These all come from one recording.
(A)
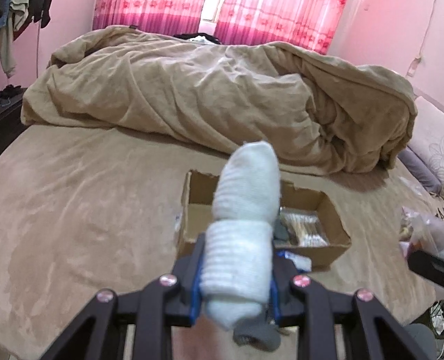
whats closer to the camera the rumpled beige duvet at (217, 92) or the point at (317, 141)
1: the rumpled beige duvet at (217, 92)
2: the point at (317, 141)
1
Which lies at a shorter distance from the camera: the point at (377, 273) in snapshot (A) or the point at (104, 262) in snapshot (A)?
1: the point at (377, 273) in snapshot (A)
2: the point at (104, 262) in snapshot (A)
2
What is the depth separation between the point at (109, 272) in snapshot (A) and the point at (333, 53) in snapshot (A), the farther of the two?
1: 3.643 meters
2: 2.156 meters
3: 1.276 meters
2
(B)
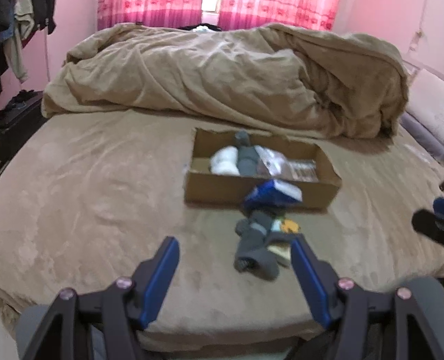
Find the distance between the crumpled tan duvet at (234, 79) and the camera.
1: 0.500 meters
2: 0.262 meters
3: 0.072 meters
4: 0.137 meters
1
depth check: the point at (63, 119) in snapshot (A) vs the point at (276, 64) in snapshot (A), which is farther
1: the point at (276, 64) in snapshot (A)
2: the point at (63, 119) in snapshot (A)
1
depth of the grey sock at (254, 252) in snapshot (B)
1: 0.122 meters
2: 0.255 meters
2
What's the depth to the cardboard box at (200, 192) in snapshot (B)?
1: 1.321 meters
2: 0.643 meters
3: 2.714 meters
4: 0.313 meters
4
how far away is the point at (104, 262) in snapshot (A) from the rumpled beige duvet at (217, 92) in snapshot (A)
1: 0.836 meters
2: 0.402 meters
2
